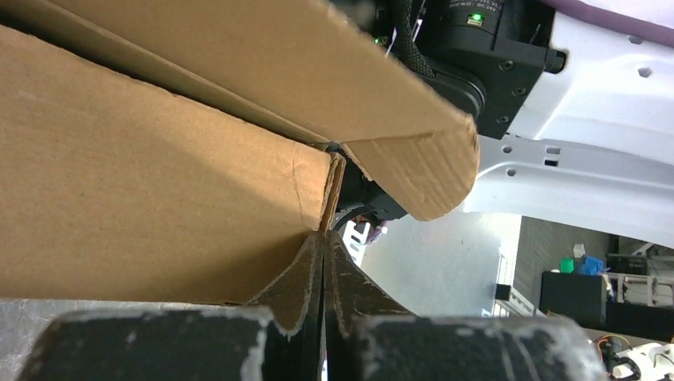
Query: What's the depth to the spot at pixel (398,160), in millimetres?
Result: About 140 millimetres.
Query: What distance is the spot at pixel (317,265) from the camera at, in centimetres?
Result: About 11 centimetres.
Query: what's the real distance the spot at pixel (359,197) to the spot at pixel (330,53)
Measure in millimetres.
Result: About 266 millimetres.
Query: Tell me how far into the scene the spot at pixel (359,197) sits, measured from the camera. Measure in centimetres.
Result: About 36 centimetres.
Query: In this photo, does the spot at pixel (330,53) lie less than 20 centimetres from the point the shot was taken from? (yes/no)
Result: Yes.
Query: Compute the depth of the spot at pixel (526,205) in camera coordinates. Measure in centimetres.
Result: About 28 centimetres.
